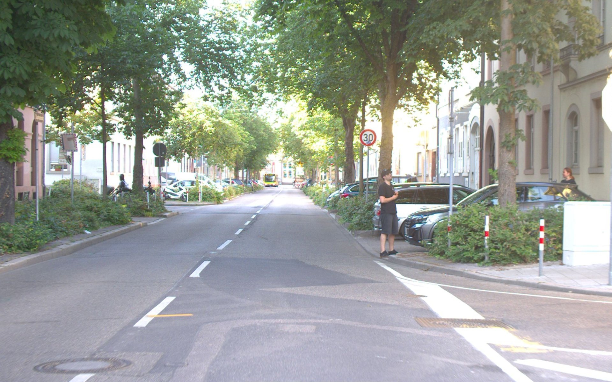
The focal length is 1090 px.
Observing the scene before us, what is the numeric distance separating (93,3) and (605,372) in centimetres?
1539

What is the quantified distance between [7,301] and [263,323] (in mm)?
4004

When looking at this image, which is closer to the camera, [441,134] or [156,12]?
[156,12]

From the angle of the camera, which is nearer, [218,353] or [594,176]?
[218,353]

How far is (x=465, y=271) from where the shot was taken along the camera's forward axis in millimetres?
19210

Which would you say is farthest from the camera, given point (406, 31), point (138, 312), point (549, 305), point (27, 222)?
point (406, 31)

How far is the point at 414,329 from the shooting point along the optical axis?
11684mm

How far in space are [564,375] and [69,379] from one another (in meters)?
3.98

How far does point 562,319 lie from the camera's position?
1277 cm

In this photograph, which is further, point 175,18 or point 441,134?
point 441,134

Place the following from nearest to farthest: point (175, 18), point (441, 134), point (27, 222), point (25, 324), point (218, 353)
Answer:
point (218, 353)
point (25, 324)
point (27, 222)
point (175, 18)
point (441, 134)

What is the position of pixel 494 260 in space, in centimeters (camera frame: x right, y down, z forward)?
(342, 131, 1958)

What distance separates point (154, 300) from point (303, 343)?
13.2ft

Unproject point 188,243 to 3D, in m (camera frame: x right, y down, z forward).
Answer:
(-2.82, 1.38, 26.73)

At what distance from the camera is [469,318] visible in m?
12.8

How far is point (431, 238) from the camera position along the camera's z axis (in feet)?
74.9

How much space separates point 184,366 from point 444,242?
12.6 metres

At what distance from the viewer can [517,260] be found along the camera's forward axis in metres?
19.1

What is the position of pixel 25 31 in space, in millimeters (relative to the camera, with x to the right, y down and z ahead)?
(-5444, -3035, 21341)

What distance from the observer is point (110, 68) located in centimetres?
3938

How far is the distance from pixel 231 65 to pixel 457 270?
1033 inches

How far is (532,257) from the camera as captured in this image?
1904 centimetres

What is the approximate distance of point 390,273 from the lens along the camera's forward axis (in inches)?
753
